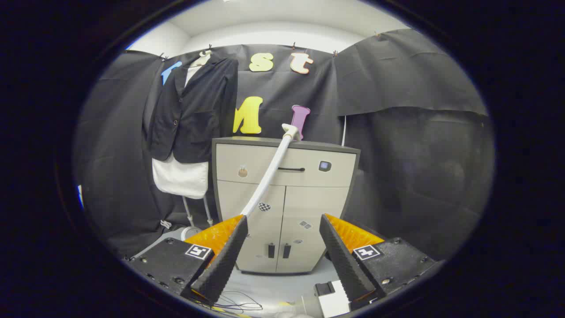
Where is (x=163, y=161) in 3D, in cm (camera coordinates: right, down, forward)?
(-54.6, -1.5, 47.7)

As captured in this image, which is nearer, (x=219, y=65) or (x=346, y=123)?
(x=219, y=65)

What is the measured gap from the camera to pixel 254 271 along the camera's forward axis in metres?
0.672

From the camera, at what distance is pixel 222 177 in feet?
1.566

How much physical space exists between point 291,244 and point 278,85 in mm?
1181

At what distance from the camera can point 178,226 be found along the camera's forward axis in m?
1.096

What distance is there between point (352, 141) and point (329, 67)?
2.567 ft

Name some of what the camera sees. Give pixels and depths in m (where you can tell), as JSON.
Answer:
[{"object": "white steamer hose", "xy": [267, 176]}, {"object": "pale floor", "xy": [282, 282]}, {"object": "cabinet", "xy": [282, 198], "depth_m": 0.526}, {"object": "white garment", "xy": [181, 176], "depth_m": 0.495}, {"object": "white fitting", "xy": [290, 130]}, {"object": "dark jacket", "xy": [194, 110], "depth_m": 0.479}]

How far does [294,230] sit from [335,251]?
552 mm

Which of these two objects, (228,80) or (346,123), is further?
(346,123)

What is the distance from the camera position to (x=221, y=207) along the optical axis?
1.680ft

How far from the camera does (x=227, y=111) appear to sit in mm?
560

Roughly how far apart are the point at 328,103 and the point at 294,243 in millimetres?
1106

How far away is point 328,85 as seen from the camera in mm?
977

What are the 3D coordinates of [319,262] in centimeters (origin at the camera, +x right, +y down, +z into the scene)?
(20.0, 67.1, 66.5)

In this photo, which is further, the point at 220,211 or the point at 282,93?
the point at 282,93

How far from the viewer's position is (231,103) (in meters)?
0.565

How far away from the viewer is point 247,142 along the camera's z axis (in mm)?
459
